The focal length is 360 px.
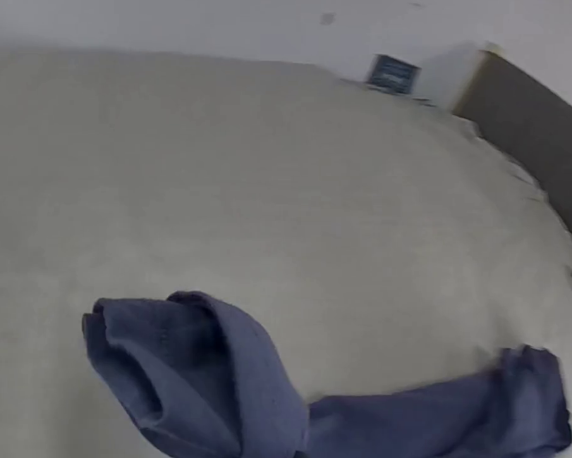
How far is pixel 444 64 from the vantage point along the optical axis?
122.2 cm

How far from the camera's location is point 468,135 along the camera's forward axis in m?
1.04

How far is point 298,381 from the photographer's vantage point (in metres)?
0.32

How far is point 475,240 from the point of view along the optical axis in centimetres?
61.2

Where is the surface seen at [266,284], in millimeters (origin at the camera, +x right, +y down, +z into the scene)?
(-22, 61, 394)

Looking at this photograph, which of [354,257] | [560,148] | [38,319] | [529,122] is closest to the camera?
[38,319]

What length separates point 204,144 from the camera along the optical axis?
561 millimetres

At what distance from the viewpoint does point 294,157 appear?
611mm

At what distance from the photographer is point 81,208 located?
1.273 ft

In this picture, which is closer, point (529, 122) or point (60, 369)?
point (60, 369)

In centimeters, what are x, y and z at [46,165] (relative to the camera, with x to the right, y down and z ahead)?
(-32.9, -10.3, 42.7)

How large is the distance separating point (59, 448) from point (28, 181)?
13.63 inches

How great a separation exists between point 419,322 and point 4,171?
59.5cm

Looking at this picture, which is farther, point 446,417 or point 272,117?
point 272,117

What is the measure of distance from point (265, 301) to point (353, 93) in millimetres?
827

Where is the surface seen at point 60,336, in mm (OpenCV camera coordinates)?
(-205, 90, 271)

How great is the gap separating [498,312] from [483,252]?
0.431 ft

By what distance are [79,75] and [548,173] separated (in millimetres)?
1224

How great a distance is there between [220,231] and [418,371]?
288 millimetres

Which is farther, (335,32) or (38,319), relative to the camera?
(335,32)

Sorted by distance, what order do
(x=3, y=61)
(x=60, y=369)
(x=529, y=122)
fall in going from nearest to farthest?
(x=60, y=369), (x=3, y=61), (x=529, y=122)

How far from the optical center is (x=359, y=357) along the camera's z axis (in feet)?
1.19

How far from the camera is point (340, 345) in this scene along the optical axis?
366mm
